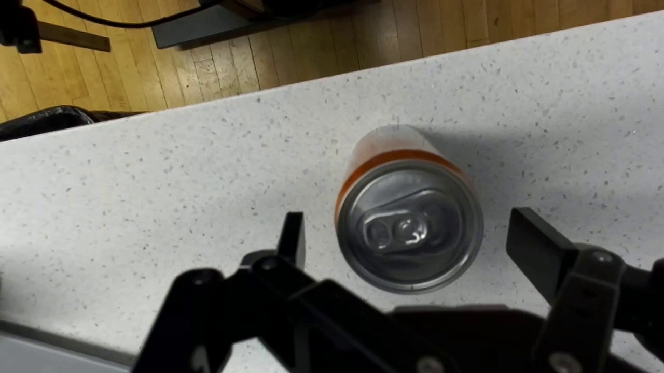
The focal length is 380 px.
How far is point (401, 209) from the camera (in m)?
0.137
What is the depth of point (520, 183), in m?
0.234
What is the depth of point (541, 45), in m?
0.213
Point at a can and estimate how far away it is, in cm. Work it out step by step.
Pixel: (409, 220)
Opposite edges: (352, 267), (453, 163)
Apparent span = sqrt((453 - 352)**2 + (267 - 163)**2) = 145 px
True span ~ 5.5 cm
Distance = focal length * true span / apparent span = 380 * 5.5 / 145 = 14.4 cm
